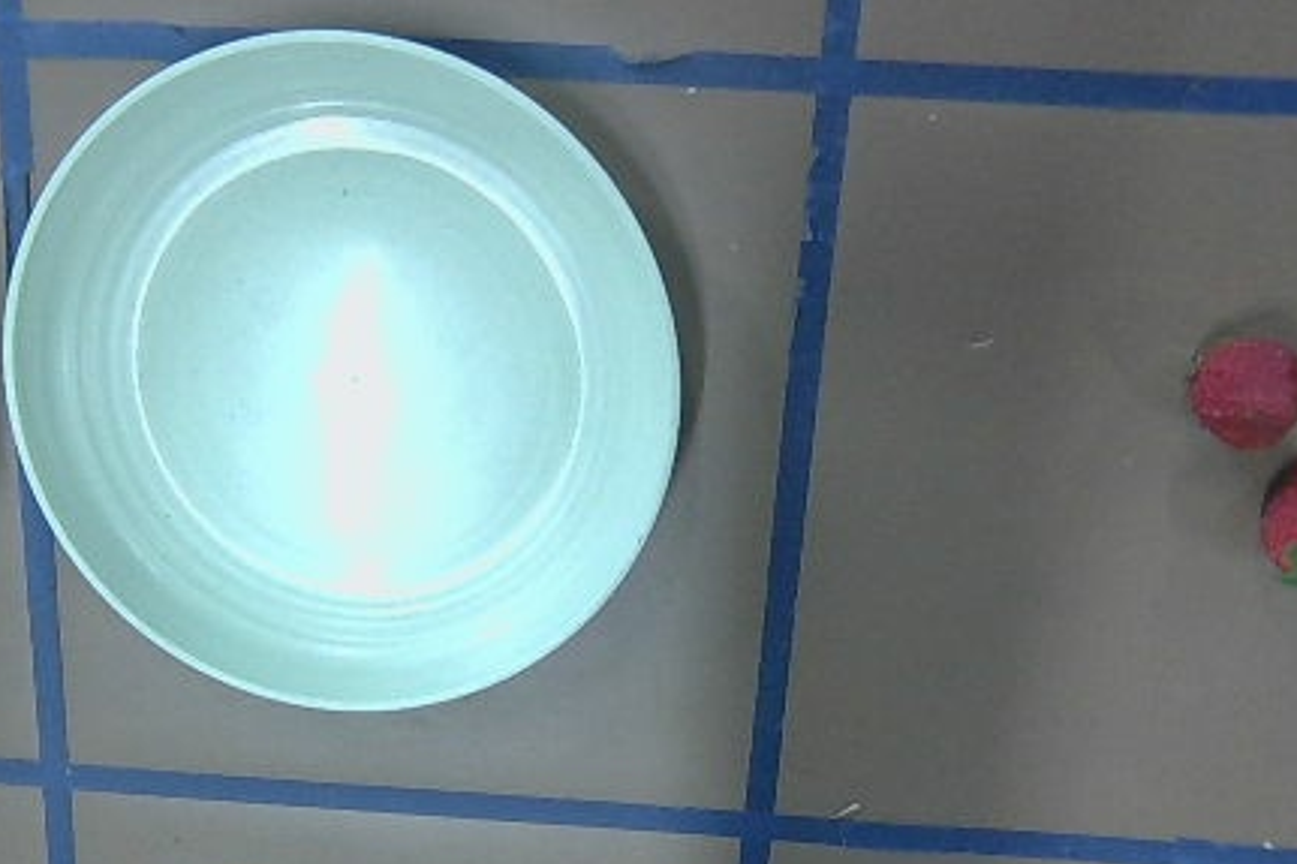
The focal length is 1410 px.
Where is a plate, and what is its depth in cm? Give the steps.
Position in the image: (341, 362)
Edge pixels: (341, 31), (341, 708)
Size in pixels = 708 - 31 = 677 px
True size ~ 20.0 cm
Distance = focal length * true size / size in pixels = 1410 * 20.0 / 677 = 41.7 cm
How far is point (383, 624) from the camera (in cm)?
44.9
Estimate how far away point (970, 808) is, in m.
0.466
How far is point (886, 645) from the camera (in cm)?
45.1
